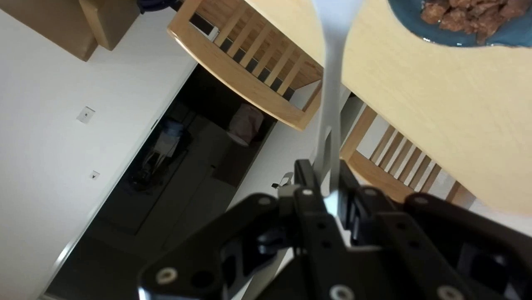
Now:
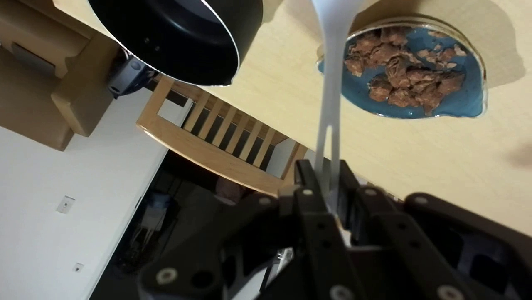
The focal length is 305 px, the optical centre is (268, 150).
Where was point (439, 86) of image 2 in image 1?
[502, 8]
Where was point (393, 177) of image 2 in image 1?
[417, 122]
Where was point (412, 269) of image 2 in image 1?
on the gripper
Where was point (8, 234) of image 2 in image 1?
[31, 134]
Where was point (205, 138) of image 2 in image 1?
[233, 57]
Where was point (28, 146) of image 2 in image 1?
[53, 52]
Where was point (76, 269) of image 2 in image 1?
[93, 176]
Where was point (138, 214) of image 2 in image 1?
[152, 137]
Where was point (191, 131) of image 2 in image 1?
[220, 47]
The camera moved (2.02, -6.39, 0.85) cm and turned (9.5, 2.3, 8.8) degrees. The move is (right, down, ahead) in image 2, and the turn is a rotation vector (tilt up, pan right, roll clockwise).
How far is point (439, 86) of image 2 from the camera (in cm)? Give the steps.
Same point in image 1: (502, 8)
Lens distortion: small
With the camera's turn undone = (502, 8) rotated by (-9.5, -2.3, -8.8) degrees = (450, 39)
Parallax in y = 39 - 86 = -47 px
Pixels from centre = 39 - 150 = -111 px
Depth = (focal length * move down - pixels from centre * move ahead) / parallax = (305 * (-6.39) - (-111) * 0.85) / (-47) = (-1948.95 - (-94.35)) / (-47) = -1854.6 / (-47) = 39.5 cm
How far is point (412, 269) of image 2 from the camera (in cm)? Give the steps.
Same point in image 1: it moves with the camera, so can't triangulate
Depth ≈ 7.8 cm
